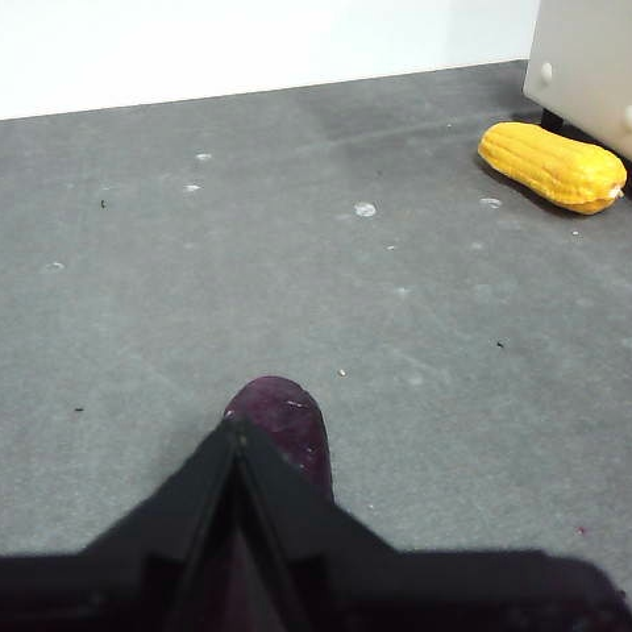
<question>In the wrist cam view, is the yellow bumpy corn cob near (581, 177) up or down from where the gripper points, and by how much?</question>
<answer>0.7 inches up</answer>
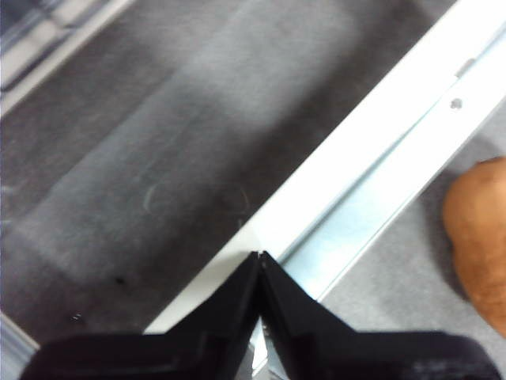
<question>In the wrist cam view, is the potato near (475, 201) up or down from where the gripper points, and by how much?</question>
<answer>0.3 inches up</answer>
